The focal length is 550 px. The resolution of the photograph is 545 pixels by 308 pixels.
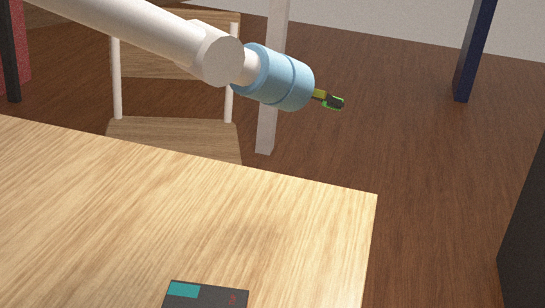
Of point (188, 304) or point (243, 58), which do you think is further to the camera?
point (243, 58)

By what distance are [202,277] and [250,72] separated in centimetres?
29.5

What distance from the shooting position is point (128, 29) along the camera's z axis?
0.52 m

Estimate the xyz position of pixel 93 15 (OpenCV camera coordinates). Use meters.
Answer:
(-0.161, -0.125, 0.494)

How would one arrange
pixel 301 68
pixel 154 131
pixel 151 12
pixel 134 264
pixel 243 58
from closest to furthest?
pixel 151 12
pixel 243 58
pixel 301 68
pixel 134 264
pixel 154 131

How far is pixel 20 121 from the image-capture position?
109.3 centimetres

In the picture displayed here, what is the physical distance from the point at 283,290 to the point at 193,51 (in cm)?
35.4

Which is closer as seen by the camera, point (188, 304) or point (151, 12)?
point (188, 304)

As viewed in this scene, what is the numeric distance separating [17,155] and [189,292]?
2.243 ft

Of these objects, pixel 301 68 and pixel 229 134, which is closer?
pixel 301 68

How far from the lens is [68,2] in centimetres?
47.4

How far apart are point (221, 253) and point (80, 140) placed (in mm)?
422

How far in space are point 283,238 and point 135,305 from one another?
0.25 metres

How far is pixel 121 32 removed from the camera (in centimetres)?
52.2

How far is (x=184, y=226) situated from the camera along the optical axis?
85.0cm

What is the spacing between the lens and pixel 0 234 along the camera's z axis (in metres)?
0.79

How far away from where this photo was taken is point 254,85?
660 mm

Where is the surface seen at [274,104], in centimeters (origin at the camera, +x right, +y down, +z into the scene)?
(0.3, -6.3, 70.9)

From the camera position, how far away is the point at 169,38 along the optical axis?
551 mm

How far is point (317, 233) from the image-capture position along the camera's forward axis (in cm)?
86.8

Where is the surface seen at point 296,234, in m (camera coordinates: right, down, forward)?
(0.038, 0.126, 0.860)

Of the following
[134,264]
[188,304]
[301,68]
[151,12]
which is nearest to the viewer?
[188,304]

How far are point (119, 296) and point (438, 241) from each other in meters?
1.77
